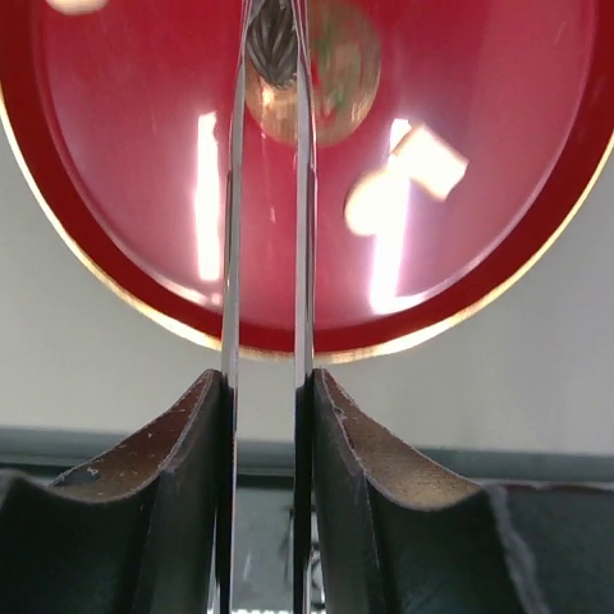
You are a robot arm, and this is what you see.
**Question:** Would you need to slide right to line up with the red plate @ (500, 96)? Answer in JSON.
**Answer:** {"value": true}

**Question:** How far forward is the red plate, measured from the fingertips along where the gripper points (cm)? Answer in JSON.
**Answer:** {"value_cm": 17.1}

